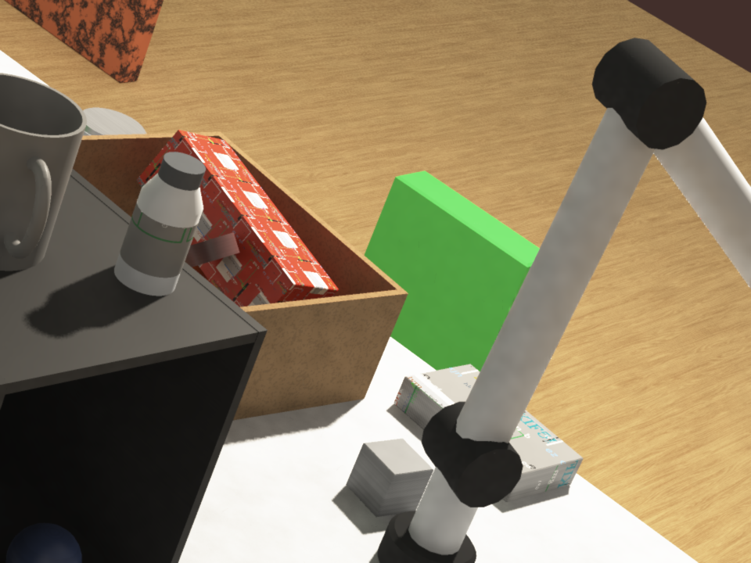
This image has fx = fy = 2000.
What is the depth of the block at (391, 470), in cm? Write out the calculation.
True span ≈ 7.2 cm
Edge pixels: (373, 513), (405, 441)
Span in pixels = sqrt((405 - 373)^2 + (513 - 441)^2) = 79 px
Depth = focal length * true span / span in pixels = 2000 * 7.2 / 79 = 182.3 cm
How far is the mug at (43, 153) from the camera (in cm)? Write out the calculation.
True span ≈ 11.9 cm
Edge pixels: (43, 84), (43, 257)
Span in pixels = 257 - 84 = 173 px
Depth = focal length * true span / span in pixels = 2000 * 11.9 / 173 = 137.6 cm
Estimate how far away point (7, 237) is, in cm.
133.0
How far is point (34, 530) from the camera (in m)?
1.445
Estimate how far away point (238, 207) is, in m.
1.839
